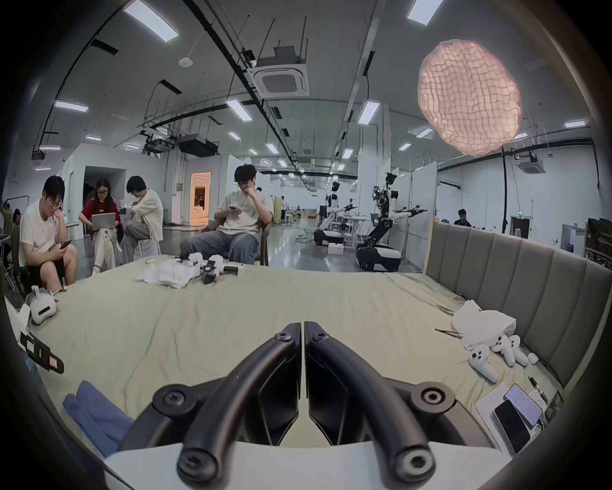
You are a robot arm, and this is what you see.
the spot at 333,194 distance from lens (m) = 4.040
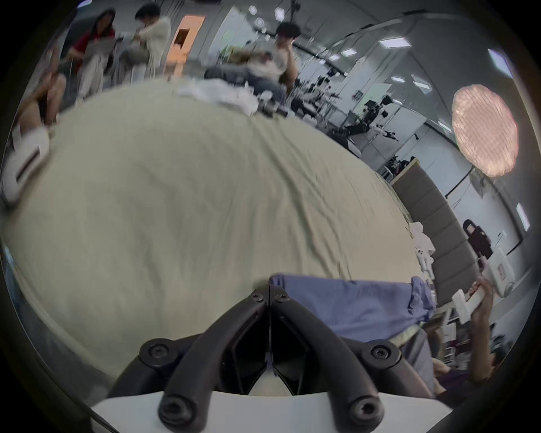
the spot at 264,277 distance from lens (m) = 0.195
